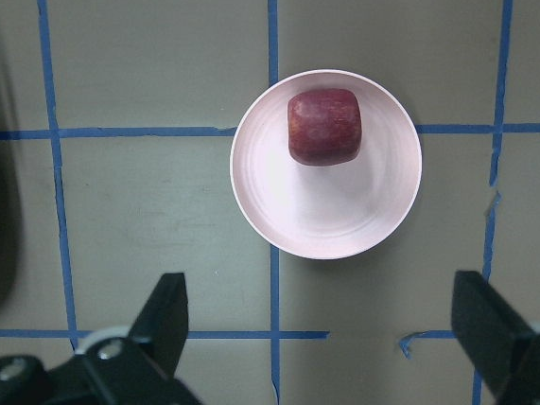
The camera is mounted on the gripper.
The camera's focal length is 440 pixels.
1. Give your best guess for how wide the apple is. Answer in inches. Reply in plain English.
Side to side, the width of the apple is about 2.5 inches.
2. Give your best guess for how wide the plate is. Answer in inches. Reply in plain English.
Side to side, the width of the plate is about 7.7 inches.
